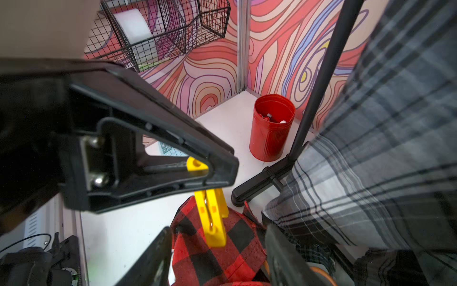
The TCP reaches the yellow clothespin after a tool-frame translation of 0.6 cm left, 1.3 cm up and 0.8 cm forward.
